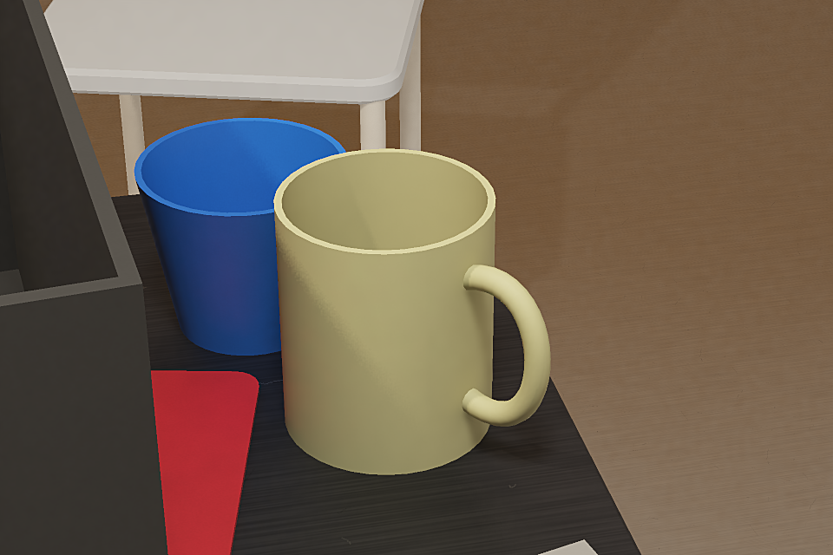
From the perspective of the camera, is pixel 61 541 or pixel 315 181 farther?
pixel 315 181

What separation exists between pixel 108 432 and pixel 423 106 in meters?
2.587

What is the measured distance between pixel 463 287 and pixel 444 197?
63 millimetres

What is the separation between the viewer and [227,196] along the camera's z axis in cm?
84.4

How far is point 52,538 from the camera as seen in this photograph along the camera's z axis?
462 mm

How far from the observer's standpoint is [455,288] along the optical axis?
0.701m

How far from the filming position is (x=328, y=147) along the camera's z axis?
81.7cm

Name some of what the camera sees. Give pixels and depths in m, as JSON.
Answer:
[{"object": "cup", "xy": [224, 247], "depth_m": 0.769}]

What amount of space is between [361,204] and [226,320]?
0.272ft

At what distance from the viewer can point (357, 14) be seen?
2.170 metres

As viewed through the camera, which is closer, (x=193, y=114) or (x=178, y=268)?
(x=178, y=268)

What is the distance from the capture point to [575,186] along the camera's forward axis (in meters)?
2.778

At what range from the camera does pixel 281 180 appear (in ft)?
2.759

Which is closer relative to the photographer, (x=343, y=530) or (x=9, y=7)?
(x=9, y=7)

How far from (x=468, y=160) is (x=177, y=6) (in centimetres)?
76.4

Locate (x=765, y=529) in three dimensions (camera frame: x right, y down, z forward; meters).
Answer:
(0.391, 0.282, 2.074)

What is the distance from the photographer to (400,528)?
70.5 cm

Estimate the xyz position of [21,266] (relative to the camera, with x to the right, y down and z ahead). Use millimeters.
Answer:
(-180, -5, 843)
